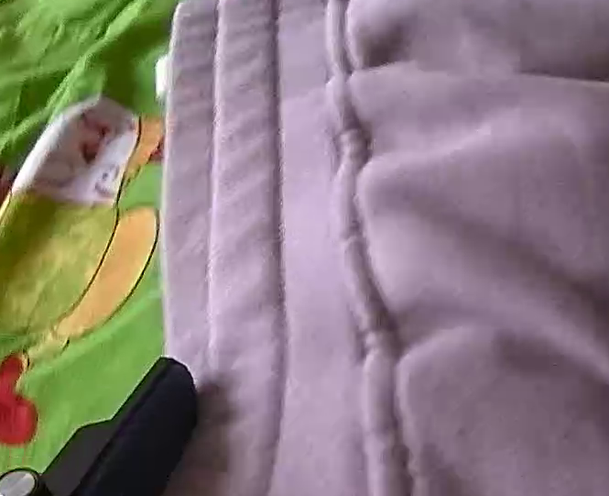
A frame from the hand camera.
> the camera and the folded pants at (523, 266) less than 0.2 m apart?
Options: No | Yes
Yes
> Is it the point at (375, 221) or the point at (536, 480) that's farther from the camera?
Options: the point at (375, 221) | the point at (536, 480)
the point at (375, 221)
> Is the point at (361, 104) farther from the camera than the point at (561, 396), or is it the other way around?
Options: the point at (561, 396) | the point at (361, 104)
the point at (361, 104)
